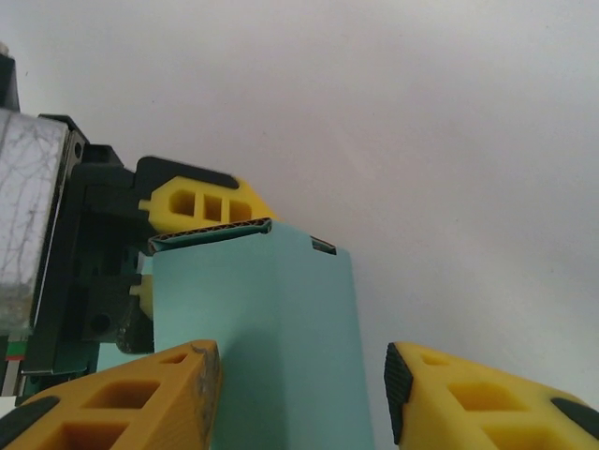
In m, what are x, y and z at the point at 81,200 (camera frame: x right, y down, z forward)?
(-0.075, -0.008, 0.123)

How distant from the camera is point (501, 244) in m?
0.164

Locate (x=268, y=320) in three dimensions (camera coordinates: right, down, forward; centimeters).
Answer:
(-0.9, 2.5, 9.5)

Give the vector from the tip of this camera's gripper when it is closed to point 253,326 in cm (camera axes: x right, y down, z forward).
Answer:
(-1.4, -0.9, 0.2)

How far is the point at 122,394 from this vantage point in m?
0.073

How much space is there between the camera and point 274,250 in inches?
3.85

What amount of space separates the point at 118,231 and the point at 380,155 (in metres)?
0.130

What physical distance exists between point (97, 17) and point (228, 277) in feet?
1.102

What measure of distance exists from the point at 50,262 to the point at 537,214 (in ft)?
0.620

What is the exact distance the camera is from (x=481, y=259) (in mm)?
166

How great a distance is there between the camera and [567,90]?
6.39 inches

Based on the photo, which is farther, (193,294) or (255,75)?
(255,75)

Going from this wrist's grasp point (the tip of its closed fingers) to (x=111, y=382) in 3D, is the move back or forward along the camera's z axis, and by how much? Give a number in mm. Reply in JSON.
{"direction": "back", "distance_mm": 22}

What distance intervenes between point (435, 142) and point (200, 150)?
14.9 centimetres

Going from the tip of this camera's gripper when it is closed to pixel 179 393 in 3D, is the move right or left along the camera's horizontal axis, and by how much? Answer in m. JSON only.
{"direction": "left", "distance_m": 0.024}

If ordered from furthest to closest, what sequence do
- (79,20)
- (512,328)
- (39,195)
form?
(79,20), (512,328), (39,195)

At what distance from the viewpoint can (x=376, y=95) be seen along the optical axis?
7.86 inches

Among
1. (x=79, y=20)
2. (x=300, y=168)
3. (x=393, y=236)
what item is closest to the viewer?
(x=393, y=236)

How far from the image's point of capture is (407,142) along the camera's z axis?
0.619 ft

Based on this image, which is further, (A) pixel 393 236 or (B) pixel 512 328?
(A) pixel 393 236

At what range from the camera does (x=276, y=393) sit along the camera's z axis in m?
0.090

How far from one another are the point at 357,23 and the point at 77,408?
0.222 m

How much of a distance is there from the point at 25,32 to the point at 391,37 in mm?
375

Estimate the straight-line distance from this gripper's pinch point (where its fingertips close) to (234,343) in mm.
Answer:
19

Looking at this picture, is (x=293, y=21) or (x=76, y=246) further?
(x=293, y=21)

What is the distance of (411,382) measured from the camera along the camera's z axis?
7.5 centimetres

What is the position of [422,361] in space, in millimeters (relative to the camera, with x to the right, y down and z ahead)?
(26, 30, 79)
